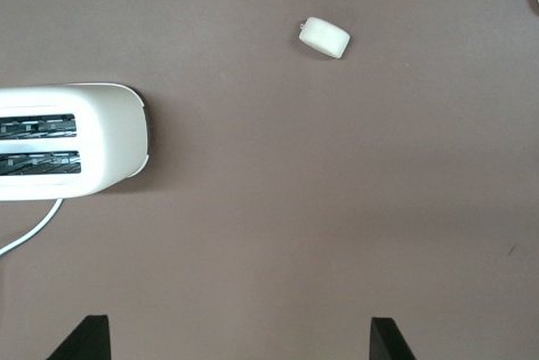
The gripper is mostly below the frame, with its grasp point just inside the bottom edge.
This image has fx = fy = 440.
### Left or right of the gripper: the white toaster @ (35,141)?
left

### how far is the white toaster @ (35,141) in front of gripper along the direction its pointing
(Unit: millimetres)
approx. 352 mm

